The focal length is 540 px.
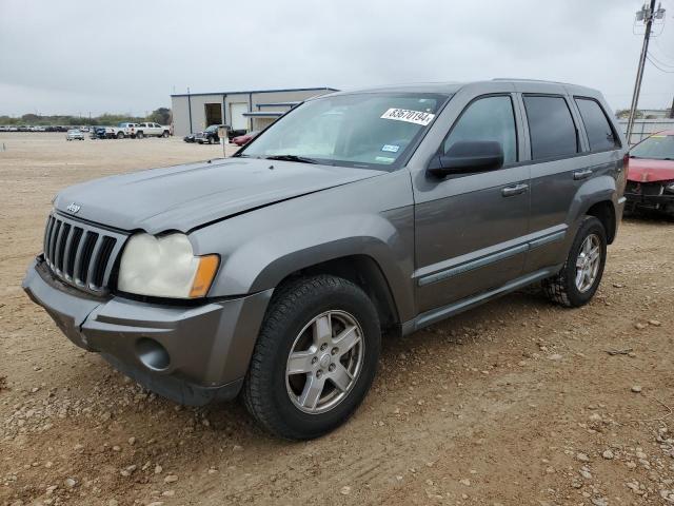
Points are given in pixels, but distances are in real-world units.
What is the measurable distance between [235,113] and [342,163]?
2467 inches

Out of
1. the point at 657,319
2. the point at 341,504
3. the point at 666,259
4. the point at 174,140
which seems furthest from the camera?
the point at 174,140

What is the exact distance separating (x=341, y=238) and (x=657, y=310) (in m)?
3.47

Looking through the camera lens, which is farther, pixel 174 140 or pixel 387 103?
pixel 174 140

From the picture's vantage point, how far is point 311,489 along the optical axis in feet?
7.96

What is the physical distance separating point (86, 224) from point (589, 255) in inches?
156

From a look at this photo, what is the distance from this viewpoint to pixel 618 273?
582cm

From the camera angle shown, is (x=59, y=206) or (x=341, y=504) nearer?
(x=341, y=504)

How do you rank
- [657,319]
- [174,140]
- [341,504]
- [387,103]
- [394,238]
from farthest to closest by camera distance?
[174,140] → [657,319] → [387,103] → [394,238] → [341,504]

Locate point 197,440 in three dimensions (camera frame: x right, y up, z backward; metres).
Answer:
(-0.72, -0.96, -2.79)

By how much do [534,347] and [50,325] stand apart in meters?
3.61

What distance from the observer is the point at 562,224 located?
414 cm

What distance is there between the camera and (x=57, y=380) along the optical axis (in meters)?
3.32

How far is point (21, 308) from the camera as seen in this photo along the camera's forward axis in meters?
4.45

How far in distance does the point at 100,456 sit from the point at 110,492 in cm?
28

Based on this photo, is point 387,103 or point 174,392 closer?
point 174,392

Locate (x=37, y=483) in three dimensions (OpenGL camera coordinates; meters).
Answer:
(-1.34, -1.03, -2.43)

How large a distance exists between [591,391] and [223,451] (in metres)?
2.19

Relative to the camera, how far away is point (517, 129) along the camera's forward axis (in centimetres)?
376

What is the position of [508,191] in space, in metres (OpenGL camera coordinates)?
(1.11, 0.40, -3.53)

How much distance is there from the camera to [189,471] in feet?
8.35

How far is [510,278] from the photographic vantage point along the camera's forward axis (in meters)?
3.82

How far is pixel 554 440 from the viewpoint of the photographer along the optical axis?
279 centimetres
